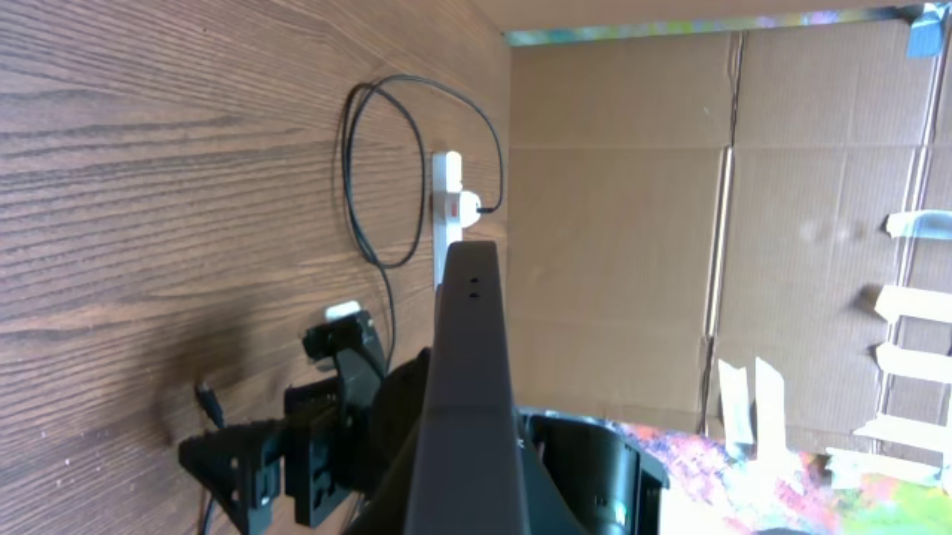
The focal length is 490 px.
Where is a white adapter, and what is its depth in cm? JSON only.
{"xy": [457, 202], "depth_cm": 67.7}
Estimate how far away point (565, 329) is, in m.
1.07
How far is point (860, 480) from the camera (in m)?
0.92
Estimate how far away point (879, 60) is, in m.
0.82
